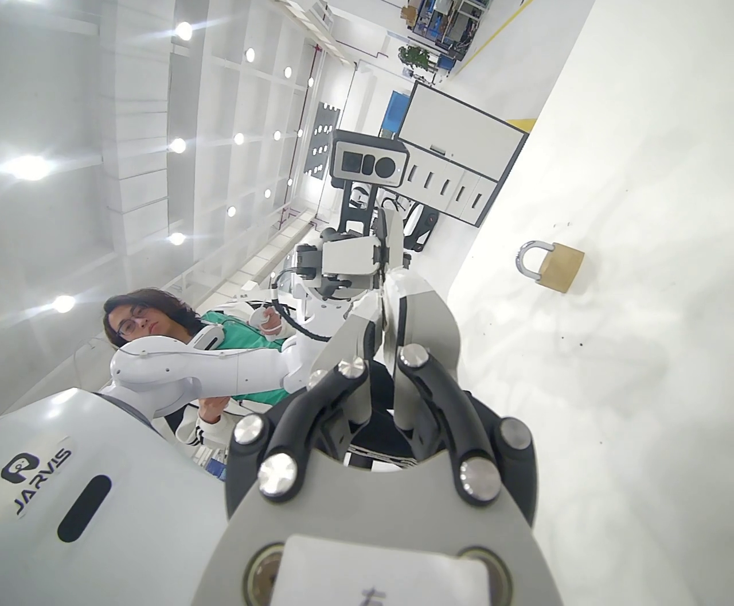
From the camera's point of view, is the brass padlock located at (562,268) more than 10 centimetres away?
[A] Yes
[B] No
[A]
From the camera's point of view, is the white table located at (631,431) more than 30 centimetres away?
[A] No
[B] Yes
[A]
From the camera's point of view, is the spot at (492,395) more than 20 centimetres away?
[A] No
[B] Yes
[B]
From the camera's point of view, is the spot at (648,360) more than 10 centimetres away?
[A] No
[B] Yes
[B]
